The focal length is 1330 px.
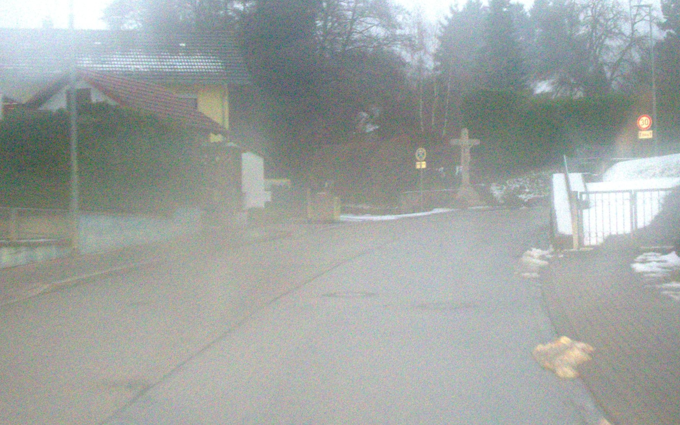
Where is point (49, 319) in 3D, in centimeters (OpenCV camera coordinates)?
(-323, 118, 1478)

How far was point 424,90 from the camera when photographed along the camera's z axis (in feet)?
260

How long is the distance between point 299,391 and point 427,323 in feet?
13.3

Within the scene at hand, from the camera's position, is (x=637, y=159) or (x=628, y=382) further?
(x=637, y=159)

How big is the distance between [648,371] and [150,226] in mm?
20345

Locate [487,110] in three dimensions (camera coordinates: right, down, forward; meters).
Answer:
(7.36, -5.06, 66.57)

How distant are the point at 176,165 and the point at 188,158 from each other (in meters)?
1.15

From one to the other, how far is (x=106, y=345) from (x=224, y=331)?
1.66 meters

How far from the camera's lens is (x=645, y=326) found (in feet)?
43.7

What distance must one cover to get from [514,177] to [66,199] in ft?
140

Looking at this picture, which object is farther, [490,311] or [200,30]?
[200,30]

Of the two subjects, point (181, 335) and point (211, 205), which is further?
point (211, 205)

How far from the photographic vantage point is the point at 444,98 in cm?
7772

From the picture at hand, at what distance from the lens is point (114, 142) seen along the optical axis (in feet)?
88.7

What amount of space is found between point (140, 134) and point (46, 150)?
317 centimetres

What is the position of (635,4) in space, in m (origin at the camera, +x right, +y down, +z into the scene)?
(11.69, -8.18, 52.77)

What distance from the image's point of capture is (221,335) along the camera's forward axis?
13319 mm

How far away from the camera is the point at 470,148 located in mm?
65925

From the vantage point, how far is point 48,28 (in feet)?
214

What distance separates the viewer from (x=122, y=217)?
90.3 feet

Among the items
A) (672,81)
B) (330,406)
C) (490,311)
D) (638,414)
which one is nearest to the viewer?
(638,414)

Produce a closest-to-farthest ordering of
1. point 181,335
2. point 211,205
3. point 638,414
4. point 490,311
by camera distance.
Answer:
point 638,414 < point 181,335 < point 490,311 < point 211,205

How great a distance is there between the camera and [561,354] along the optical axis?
1143cm
